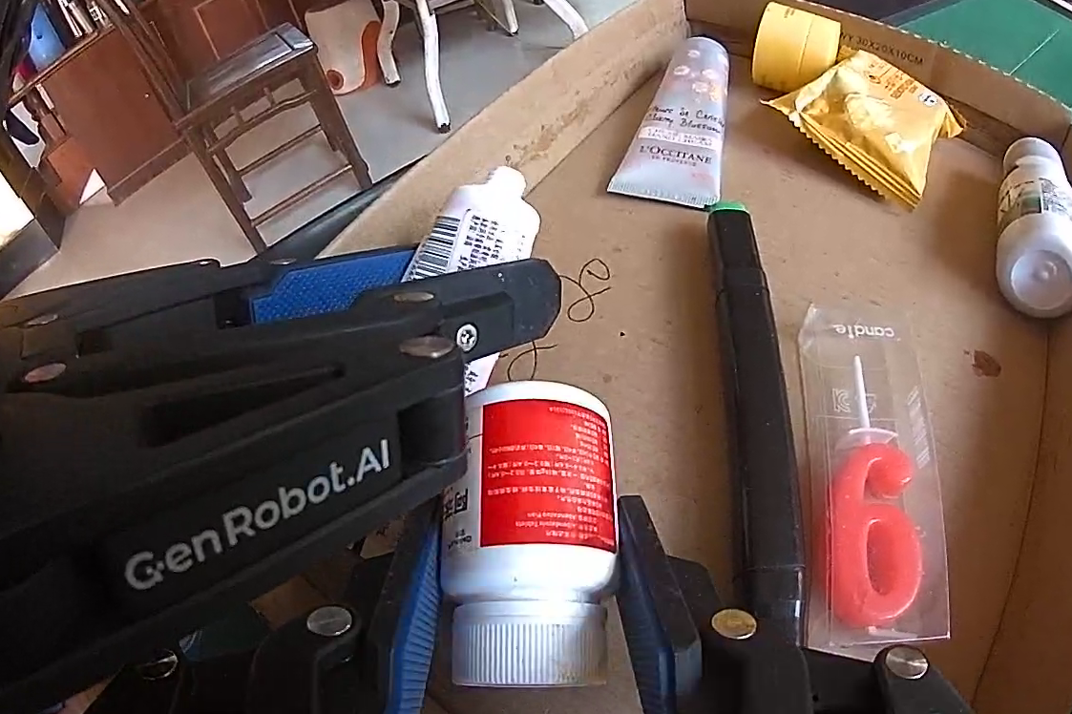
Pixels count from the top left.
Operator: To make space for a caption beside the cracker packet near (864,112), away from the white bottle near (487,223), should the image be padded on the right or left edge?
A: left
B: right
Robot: B
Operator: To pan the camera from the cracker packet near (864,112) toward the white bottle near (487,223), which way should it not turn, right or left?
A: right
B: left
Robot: A
